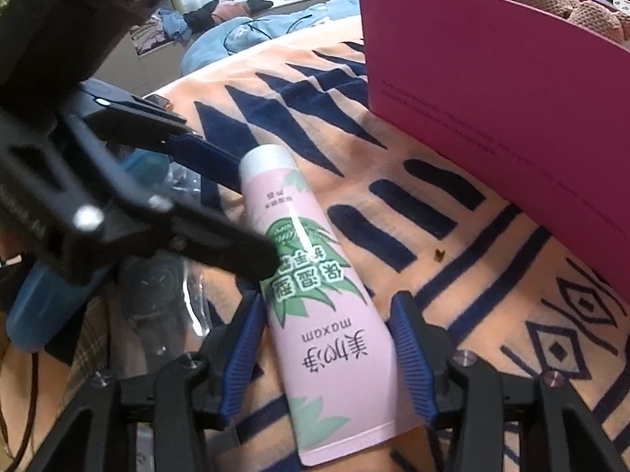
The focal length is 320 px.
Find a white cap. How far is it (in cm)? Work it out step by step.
Location: (265, 158)
Edges: (238, 169), (292, 153)
Apparent size = √((292 - 238)² + (169 - 153)²) = 56 px
True size ≈ 3.0 cm
Distance = focal length × true size / apparent size = 320 × 3.0 / 56 = 17.1 cm
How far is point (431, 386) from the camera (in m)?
0.07
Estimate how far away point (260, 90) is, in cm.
28.8
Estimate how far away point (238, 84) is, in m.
0.31
